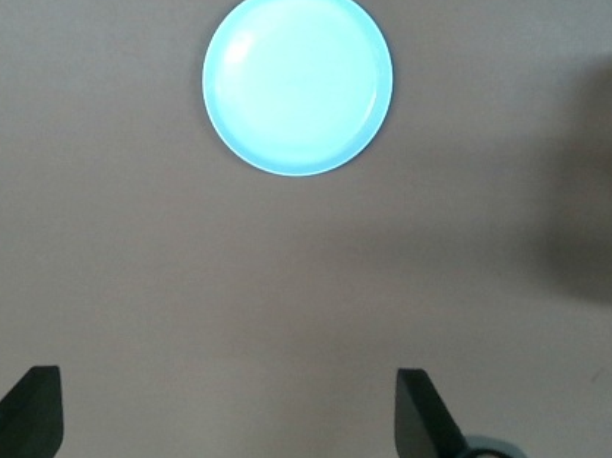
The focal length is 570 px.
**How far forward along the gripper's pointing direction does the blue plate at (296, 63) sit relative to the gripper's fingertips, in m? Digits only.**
0.409

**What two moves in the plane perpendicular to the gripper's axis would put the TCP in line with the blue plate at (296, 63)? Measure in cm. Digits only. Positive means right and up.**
[4.2, 14.8]

